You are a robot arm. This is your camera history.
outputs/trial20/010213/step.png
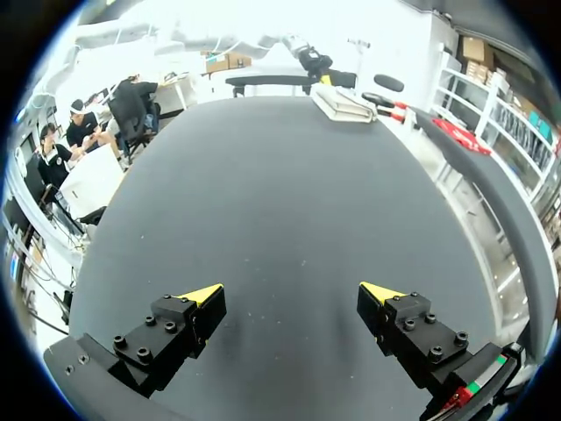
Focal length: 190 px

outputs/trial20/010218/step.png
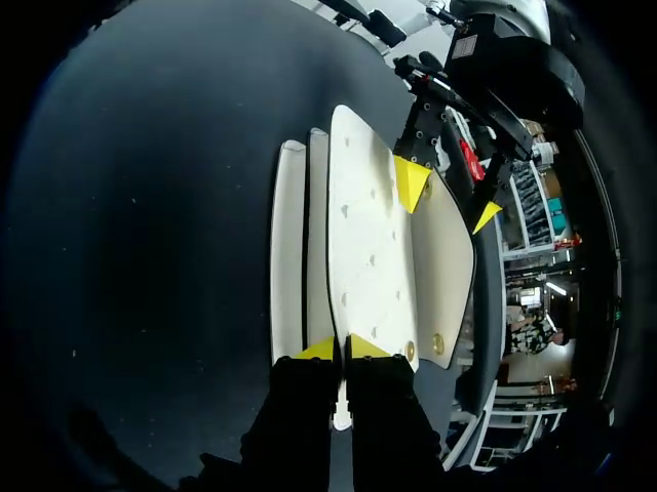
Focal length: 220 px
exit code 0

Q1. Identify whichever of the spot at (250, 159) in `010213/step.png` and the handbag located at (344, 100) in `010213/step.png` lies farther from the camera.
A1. the handbag located at (344, 100) in `010213/step.png`

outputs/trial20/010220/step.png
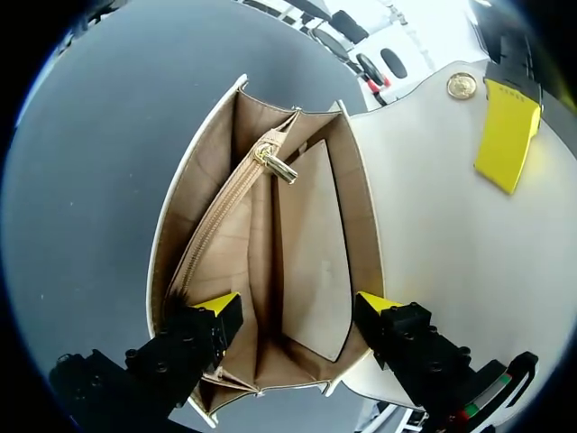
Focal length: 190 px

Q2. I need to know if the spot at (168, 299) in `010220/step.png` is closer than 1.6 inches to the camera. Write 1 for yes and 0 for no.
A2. 0

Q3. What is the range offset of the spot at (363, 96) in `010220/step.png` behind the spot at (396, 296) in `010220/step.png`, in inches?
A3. 14.2 inches

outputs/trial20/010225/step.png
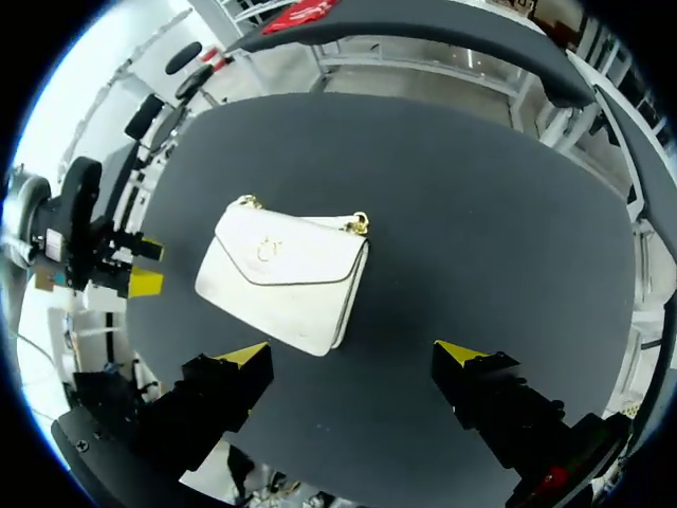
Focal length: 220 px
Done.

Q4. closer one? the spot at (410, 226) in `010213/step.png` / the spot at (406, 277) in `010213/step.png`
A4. the spot at (406, 277) in `010213/step.png`

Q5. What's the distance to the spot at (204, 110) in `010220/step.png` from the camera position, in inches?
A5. 6.6 inches

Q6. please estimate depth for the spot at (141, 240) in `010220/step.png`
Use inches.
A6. 4.8 inches

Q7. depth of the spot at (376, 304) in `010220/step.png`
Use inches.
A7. 3.5 inches

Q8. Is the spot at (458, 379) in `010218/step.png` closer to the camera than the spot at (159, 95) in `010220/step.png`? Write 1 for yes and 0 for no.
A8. 0

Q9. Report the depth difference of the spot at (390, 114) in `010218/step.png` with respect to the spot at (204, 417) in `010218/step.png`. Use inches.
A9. 9.7 inches

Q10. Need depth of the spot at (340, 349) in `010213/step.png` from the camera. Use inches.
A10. 5.5 inches

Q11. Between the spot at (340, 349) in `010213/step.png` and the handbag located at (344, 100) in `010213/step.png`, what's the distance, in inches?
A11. 23.0 inches

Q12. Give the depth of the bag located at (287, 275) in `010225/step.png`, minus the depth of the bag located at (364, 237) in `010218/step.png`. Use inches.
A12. 3.5 inches

